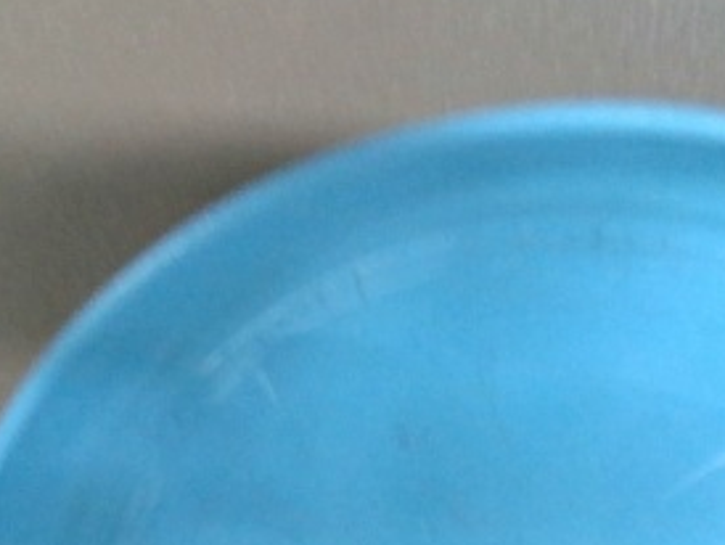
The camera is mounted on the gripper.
Query: What's the z-distance of the surface at (x=218, y=22) from the camera?
Result: I'd estimate 0.157 meters.
Query: Give me the range from the camera to the surface at (x=533, y=419).
Result: Roughly 0.158 meters from the viewpoint.
Query: Depth of the surface at (x=263, y=302) from the viewer?
Result: I'd say 0.155 meters.
Query: distance the surface at (x=263, y=302) and the surface at (x=533, y=419)
Result: It's about 0.045 meters.
Query: Can you estimate how far the surface at (x=218, y=22) is from the surface at (x=424, y=268)?
Result: 0.047 meters
Query: Which one is closer up, the surface at (x=371, y=189) or the surface at (x=107, y=519)?
Result: Going with the surface at (x=371, y=189).
